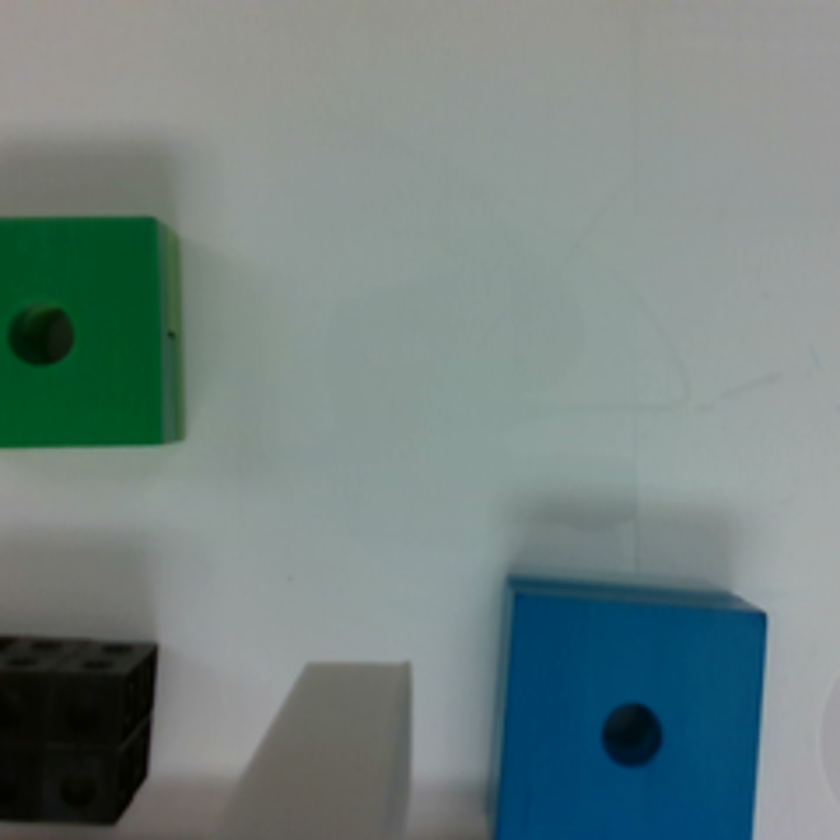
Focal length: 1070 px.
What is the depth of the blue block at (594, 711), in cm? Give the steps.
Real size: about 7.0 cm
Edges: (500, 705), (759, 723)
Size in pixels = sqrt((759 - 500)^2 + (723 - 705)^2) = 260 px
Distance = focal length * real size / size in pixels = 1070 * 7.0 / 260 = 28.8 cm
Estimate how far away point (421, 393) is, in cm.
31.4
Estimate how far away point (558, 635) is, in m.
0.29
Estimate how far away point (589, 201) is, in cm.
31.6
